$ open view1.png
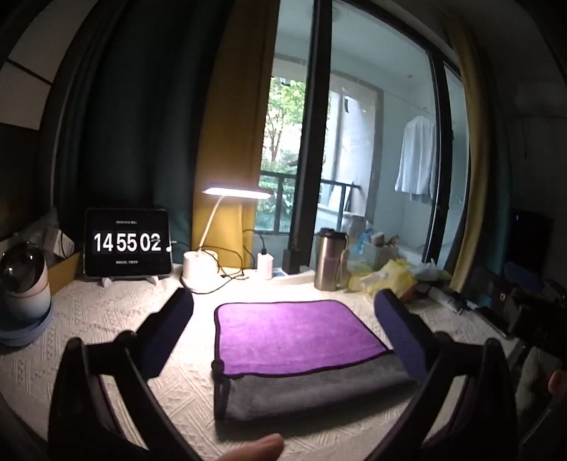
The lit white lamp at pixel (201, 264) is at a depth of fifty-one centimetres.
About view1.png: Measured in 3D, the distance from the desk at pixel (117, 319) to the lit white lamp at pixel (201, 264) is twenty-five centimetres.
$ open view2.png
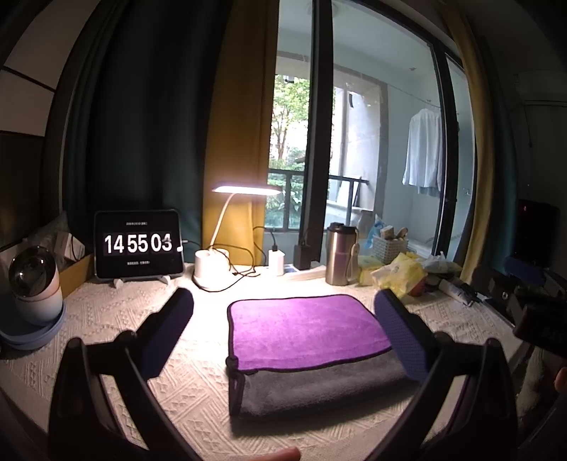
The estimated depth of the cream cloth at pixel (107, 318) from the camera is twenty-nine centimetres.
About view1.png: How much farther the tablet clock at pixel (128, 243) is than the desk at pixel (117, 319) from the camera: sixteen centimetres.
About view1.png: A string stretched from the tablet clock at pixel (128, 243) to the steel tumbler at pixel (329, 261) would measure fifty-two centimetres.
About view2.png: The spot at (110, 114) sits forty centimetres from the camera.
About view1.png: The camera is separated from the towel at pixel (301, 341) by thirty-five centimetres.
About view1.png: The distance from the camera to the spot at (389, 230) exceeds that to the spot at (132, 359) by two hundred thirty-nine centimetres.
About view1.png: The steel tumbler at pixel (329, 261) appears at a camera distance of fifty-five centimetres.
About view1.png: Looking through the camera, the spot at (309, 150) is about seventy-one centimetres away.
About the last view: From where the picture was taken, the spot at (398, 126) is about two hundred six centimetres away.
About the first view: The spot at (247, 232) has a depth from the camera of fifty-nine centimetres.
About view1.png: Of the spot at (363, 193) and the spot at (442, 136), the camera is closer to the spot at (442, 136).
